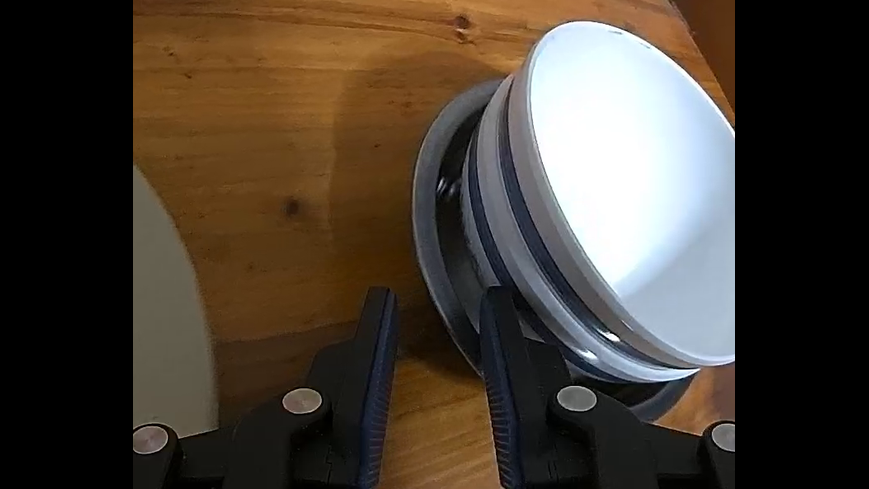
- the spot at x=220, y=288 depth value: 14.4 cm
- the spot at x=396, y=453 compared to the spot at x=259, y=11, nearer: the spot at x=396, y=453
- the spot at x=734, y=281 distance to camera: 14.4 cm
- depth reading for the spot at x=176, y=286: 10.9 cm
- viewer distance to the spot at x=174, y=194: 14.6 cm
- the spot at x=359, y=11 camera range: 21.1 cm
